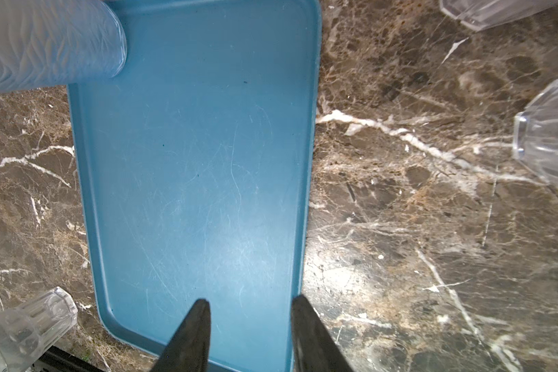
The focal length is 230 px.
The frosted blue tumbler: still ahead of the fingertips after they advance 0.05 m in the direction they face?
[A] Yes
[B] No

A

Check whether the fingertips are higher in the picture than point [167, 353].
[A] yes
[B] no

A

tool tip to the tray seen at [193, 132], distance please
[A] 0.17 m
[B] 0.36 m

A

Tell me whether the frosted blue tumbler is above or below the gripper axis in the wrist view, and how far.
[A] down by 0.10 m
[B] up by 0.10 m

B

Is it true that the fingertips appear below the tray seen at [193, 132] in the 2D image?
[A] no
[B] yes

B

